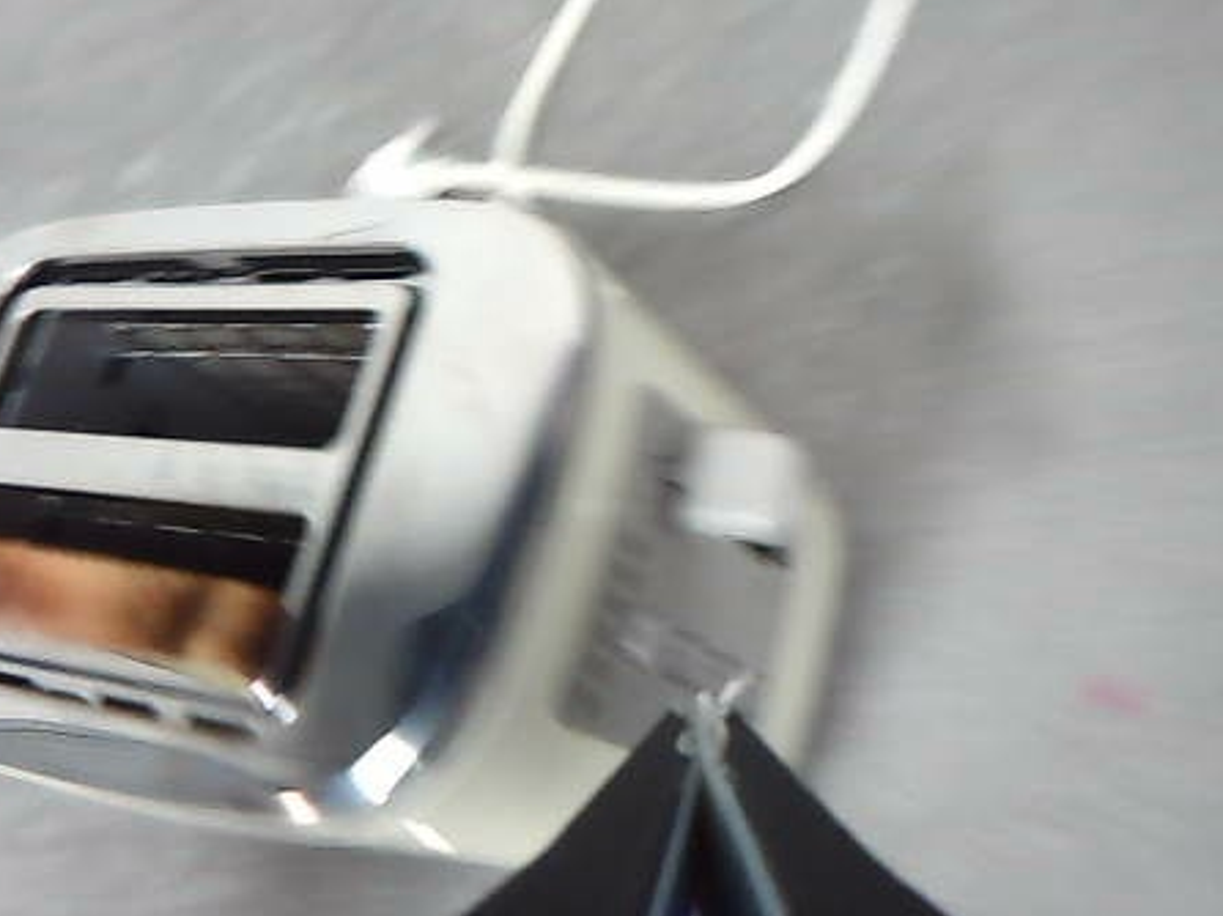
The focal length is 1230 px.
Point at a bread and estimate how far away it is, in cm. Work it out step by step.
Position in the image: (56, 593)
Edges: (47, 637), (65, 551)
Size in pixels = √((65 − 47)² + (637 − 551)²) = 88 px
Actual size ≈ 2.0 cm
Depth = focal length × actual size / size in pixels = 1230 × 2.0 / 88 = 28.0 cm
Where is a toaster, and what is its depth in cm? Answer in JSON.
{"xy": [349, 527], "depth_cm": 27.4}
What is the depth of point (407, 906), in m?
0.45
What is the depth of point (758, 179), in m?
0.49
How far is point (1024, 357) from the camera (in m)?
0.42
